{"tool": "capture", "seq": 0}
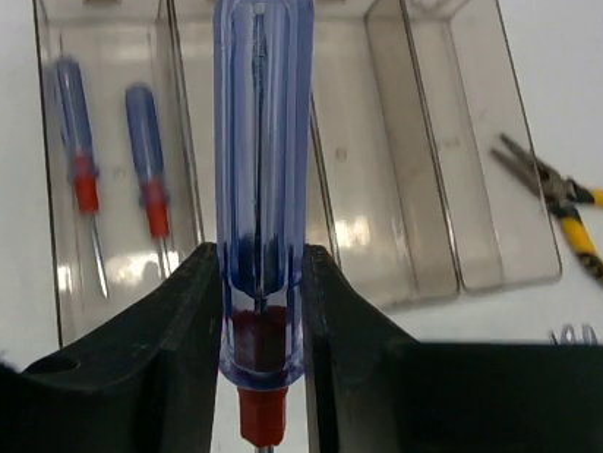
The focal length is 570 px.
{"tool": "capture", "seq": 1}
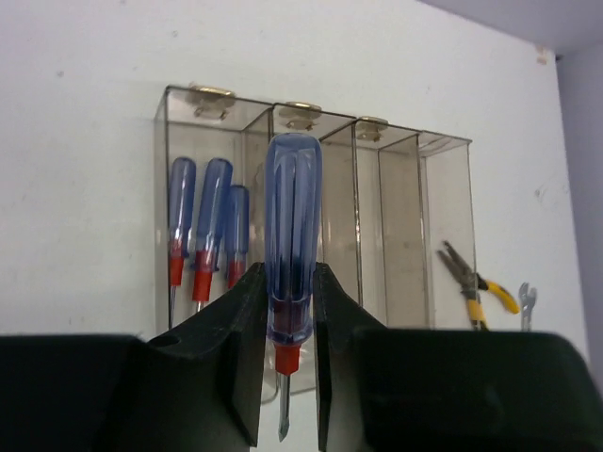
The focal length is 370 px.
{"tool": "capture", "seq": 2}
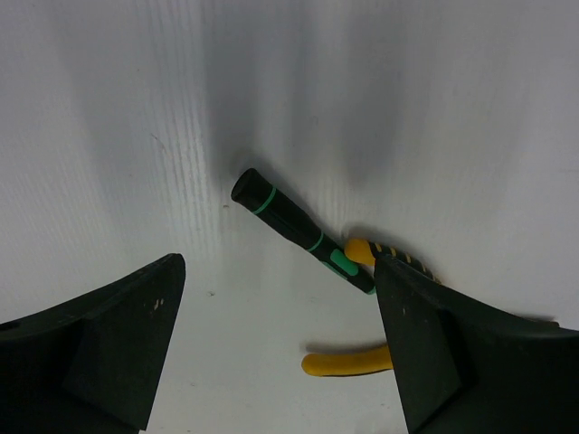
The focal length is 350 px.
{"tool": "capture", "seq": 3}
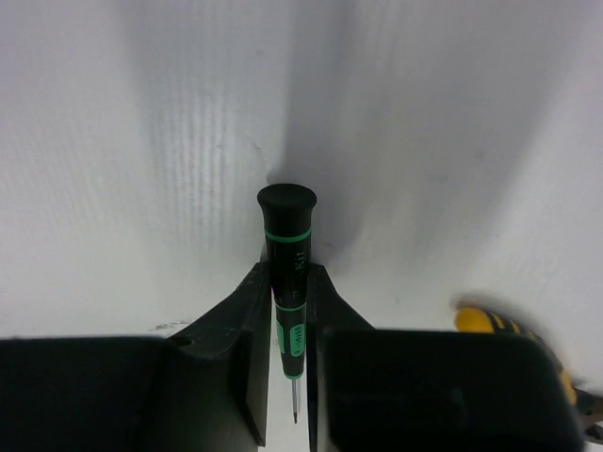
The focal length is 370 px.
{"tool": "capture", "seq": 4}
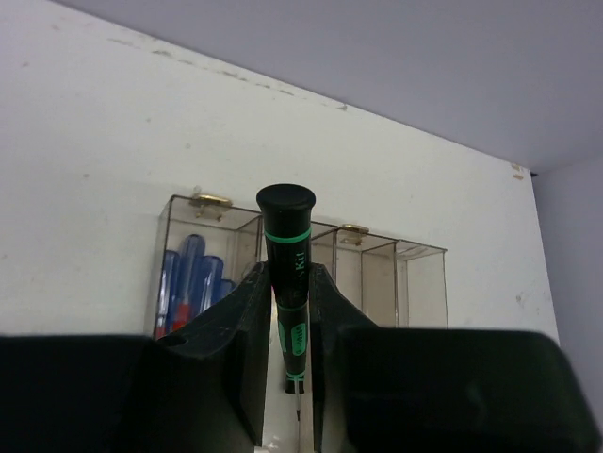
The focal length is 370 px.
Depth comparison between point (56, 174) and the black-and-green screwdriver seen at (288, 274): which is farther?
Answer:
point (56, 174)
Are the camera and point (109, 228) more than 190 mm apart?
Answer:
Yep.
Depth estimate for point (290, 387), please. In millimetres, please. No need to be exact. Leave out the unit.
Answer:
355
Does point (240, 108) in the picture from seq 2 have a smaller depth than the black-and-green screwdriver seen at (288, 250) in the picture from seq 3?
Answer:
Nope.
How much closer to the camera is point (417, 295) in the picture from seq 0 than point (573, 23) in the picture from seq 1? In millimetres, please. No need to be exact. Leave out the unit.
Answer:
140
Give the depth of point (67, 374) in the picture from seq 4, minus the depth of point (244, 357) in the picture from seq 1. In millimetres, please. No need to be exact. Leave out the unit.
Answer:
-60
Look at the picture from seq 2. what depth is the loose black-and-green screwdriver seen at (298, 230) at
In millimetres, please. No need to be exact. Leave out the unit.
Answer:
179
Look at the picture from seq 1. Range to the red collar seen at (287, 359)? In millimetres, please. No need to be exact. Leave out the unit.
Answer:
144
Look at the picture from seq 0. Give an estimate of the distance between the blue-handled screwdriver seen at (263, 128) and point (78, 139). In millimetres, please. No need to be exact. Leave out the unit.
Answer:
257
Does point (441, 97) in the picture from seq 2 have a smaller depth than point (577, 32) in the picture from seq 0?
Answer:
Yep.
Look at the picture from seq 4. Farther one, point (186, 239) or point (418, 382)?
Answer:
point (186, 239)
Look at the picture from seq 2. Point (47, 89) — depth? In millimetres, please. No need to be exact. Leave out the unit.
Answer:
153
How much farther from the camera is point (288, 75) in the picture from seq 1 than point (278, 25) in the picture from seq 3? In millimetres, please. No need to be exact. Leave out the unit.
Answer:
255
